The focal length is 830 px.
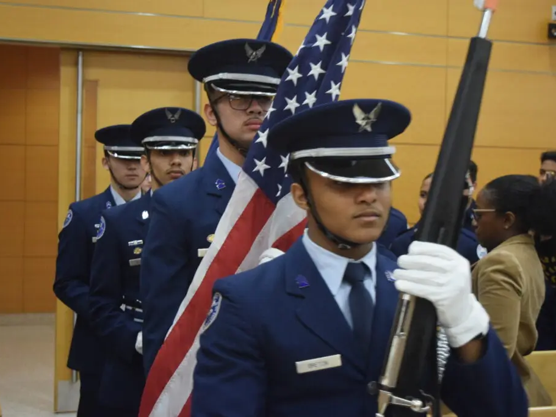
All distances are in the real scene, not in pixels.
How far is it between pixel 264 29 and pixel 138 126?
0.74 metres

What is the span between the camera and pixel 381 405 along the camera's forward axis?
126 cm

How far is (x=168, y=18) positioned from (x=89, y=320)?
2.84 m

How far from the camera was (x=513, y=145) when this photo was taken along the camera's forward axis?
6461 millimetres

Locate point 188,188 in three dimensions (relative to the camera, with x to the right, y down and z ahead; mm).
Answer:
(-247, -56, 2288)

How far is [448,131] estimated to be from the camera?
1.29 m

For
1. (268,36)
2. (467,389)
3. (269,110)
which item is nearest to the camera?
(467,389)

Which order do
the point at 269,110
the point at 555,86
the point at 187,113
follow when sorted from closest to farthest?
the point at 269,110 < the point at 187,113 < the point at 555,86

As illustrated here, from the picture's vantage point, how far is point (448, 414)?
271 centimetres

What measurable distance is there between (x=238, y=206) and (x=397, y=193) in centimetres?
414

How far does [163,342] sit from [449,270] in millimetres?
1178

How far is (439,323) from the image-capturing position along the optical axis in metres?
1.30

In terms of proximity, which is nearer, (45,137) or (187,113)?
(187,113)

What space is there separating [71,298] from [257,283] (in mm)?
2370

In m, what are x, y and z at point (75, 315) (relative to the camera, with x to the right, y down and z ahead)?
(-1.31, 0.70, 5.36)

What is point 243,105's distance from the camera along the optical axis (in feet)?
7.39

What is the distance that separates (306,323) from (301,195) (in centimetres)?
25

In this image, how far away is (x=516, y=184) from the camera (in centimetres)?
279

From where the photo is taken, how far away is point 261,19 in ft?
18.8

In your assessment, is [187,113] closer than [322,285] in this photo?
No

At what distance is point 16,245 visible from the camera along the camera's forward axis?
872 cm

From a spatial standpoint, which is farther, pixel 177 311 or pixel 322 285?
pixel 177 311

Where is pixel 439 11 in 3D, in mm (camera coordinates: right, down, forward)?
(1215, -1482, 6220)
